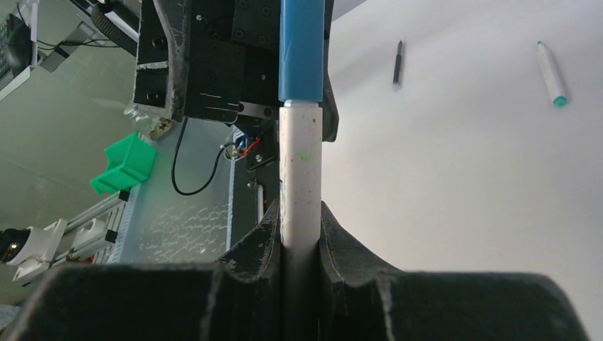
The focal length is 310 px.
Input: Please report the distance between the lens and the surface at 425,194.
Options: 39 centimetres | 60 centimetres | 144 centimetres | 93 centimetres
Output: 39 centimetres
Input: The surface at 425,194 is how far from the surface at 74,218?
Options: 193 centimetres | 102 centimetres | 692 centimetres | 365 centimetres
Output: 102 centimetres
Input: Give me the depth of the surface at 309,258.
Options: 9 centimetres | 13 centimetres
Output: 9 centimetres
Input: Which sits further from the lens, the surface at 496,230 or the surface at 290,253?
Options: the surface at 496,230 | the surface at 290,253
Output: the surface at 496,230
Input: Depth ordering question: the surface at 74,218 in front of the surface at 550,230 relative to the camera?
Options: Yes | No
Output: No
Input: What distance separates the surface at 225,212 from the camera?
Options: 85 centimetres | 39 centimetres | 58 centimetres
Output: 58 centimetres
